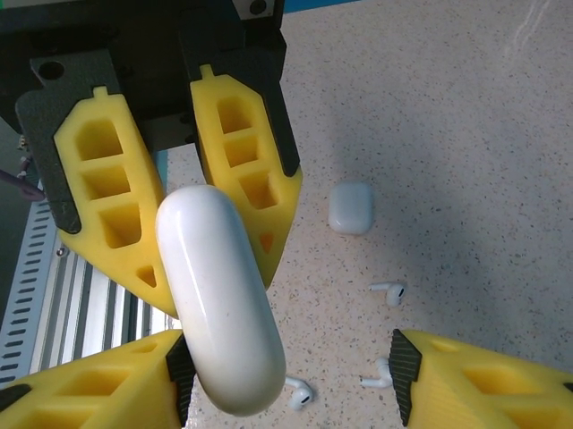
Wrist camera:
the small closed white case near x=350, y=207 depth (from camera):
14.2in
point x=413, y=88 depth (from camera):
18.1in
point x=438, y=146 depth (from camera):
16.2in
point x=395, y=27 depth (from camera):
20.6in
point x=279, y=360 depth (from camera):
3.3in
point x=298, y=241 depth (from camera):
14.6in
